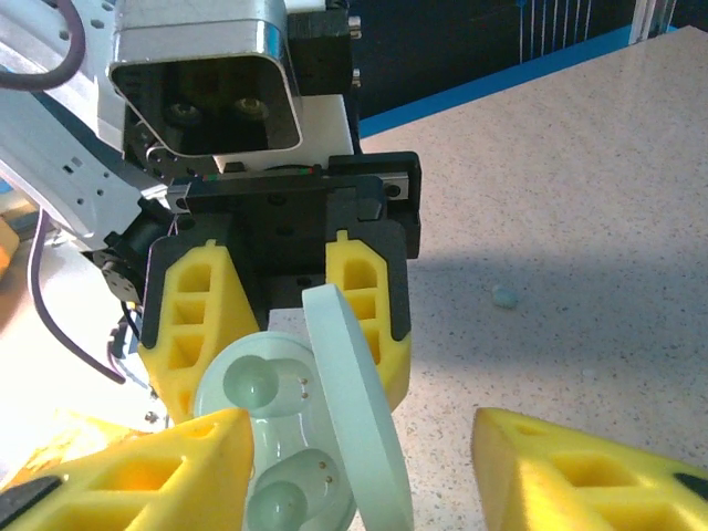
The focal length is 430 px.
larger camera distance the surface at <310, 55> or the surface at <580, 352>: the surface at <580, 352>
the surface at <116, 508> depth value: 58 mm
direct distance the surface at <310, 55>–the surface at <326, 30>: 8 mm
